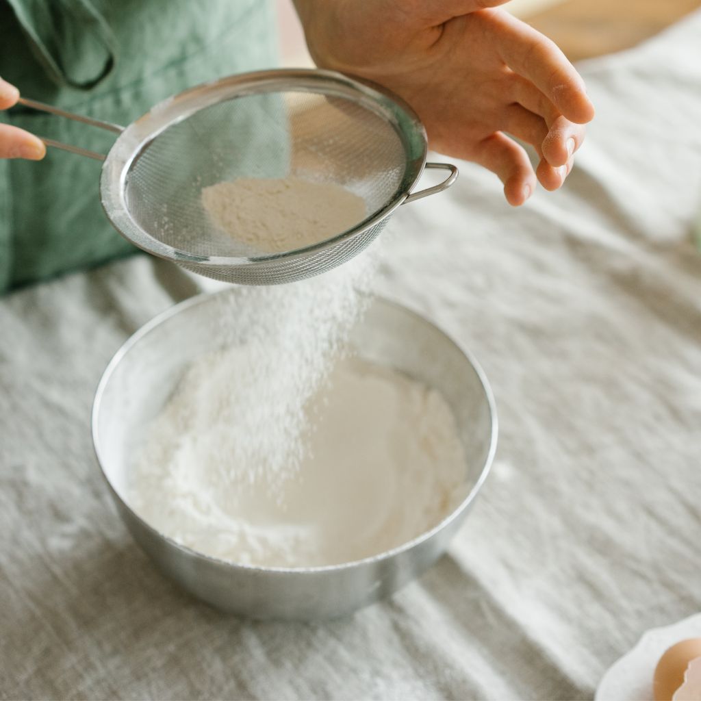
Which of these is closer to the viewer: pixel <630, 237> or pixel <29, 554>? pixel <29, 554>
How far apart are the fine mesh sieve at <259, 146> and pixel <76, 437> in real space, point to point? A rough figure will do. 0.20 m
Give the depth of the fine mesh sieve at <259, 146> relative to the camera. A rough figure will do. 0.70 m
